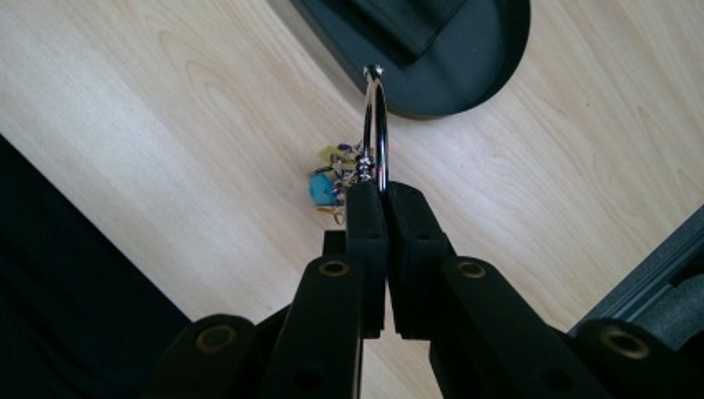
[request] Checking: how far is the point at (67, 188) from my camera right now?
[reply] around 276 millimetres
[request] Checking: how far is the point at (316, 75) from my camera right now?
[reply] around 296 millimetres
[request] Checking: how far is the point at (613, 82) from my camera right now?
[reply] around 334 millimetres
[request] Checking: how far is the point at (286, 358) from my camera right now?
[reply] around 51 millimetres
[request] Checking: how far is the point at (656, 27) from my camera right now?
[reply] around 335 millimetres
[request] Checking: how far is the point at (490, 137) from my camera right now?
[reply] around 321 millimetres
